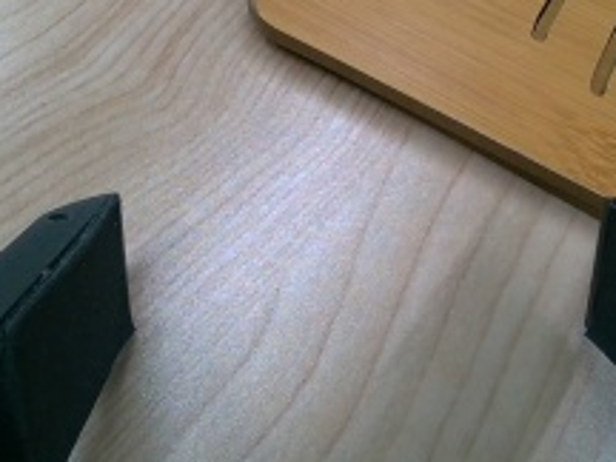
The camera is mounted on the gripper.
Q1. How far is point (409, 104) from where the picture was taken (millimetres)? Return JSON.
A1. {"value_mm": 119}

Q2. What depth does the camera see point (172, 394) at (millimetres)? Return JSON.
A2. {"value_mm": 100}

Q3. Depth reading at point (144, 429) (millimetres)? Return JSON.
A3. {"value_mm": 97}

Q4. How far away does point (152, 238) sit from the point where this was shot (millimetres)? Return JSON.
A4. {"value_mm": 110}

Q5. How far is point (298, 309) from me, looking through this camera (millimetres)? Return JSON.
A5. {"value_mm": 106}

